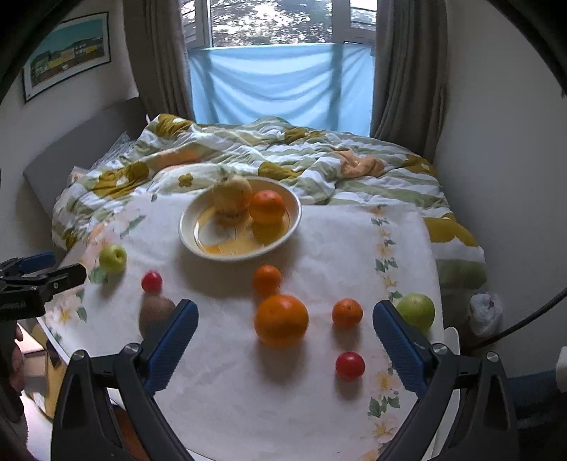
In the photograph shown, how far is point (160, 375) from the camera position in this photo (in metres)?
0.062

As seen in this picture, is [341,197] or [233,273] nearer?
[233,273]

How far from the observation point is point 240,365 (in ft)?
0.698

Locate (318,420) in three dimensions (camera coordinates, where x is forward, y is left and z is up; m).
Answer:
(0.167, -0.035, -0.183)

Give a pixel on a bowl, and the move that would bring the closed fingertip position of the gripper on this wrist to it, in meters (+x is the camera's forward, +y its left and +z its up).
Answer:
(191, 227), offset (0.217, 0.158, 0.062)

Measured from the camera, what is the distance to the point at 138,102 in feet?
3.800

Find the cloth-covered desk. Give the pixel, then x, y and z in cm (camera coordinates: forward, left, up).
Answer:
(319, 408), at (17.7, -3.6, -17.3)

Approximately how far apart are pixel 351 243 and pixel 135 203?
1.607 feet

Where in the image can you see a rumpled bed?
(319,159)

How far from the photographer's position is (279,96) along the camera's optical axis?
1.277 m

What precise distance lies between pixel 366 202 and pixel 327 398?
2.193 feet

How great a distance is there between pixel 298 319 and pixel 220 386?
4.63 inches

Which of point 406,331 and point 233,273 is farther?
point 233,273

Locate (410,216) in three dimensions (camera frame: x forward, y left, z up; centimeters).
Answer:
(36.0, -23.8, 4.9)

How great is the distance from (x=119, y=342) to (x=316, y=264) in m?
0.310

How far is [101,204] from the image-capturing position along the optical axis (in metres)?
0.743

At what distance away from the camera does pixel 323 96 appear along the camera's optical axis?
4.026 feet

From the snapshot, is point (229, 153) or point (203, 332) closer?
point (203, 332)

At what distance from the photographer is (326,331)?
23.9cm

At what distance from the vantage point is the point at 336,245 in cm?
33.1
